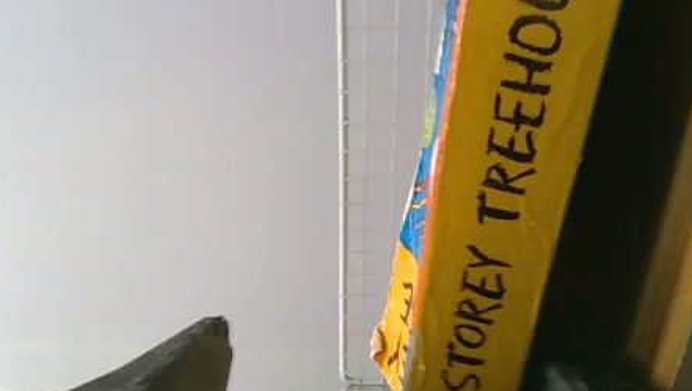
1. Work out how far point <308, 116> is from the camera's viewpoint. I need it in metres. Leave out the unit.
0.507
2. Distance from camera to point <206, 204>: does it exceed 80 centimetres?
No.
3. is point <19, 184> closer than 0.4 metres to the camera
No.
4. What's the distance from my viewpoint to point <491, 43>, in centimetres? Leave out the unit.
8.9
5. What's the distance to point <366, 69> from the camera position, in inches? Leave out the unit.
11.1
